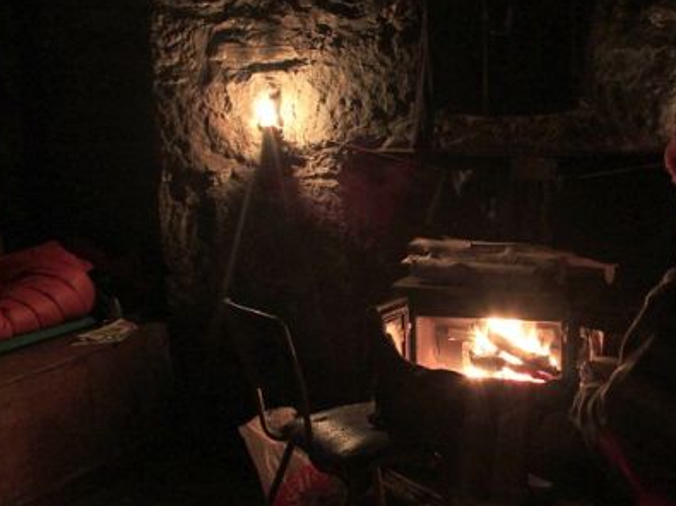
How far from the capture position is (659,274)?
15.0 ft

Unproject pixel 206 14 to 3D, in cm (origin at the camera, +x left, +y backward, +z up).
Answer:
(75, -559, 137)

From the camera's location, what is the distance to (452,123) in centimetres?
498

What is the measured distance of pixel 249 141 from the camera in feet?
18.3

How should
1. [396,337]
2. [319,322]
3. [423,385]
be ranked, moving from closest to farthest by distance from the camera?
1. [423,385]
2. [396,337]
3. [319,322]

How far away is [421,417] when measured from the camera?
12.2 feet

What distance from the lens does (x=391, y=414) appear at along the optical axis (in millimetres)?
3773

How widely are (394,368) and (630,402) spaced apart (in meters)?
1.14

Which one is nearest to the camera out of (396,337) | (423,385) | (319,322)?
(423,385)

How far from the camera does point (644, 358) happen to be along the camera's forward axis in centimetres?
276

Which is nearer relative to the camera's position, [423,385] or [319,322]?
[423,385]

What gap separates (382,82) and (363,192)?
0.61m

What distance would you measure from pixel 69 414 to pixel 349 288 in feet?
5.40

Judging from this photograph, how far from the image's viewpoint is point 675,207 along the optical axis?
455 centimetres

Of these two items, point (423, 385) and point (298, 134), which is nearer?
point (423, 385)

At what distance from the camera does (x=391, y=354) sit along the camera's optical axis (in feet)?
12.3

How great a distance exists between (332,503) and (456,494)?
2.04ft

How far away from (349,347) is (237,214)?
1.05 meters

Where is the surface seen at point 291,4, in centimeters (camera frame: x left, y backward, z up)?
(25, -537, 139)

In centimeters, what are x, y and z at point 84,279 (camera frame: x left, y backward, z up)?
(146, -564, -16)

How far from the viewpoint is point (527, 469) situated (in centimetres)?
446

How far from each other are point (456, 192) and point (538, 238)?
20.2 inches
